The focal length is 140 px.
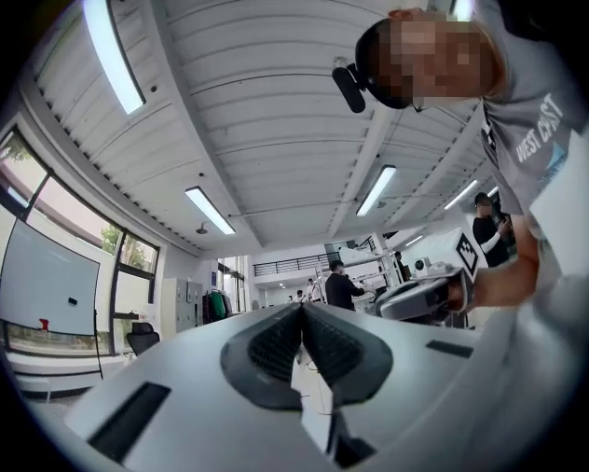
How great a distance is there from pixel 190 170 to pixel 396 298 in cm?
221.4

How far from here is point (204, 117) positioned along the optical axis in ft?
3.29

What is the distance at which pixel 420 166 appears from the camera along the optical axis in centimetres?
194.8

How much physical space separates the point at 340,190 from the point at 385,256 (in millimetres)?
2416

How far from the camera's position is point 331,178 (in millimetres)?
2118

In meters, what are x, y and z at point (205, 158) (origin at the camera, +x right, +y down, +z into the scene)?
(-0.946, -0.824, 1.239)

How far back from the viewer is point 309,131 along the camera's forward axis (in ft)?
4.54

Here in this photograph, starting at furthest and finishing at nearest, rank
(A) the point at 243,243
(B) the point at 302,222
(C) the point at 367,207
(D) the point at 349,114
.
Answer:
(A) the point at 243,243
(B) the point at 302,222
(C) the point at 367,207
(D) the point at 349,114

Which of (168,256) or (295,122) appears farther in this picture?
(168,256)

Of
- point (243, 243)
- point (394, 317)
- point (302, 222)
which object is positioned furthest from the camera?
point (243, 243)

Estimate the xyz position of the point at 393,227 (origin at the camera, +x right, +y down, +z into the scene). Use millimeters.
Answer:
(3085, -275, 3833)

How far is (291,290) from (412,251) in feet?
15.93

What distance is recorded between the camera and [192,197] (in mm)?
1464

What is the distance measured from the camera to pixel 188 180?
64.17 inches

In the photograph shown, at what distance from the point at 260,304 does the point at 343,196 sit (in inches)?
168.50

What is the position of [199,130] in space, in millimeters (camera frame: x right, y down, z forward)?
(-920, -1024, 1021)

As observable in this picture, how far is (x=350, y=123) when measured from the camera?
130.5 cm

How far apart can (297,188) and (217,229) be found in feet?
6.57

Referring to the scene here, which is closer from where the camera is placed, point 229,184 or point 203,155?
point 203,155

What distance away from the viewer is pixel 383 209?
3235 millimetres

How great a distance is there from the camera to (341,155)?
5.650ft

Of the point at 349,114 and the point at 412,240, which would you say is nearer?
the point at 349,114

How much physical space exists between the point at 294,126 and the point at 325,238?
3.01m
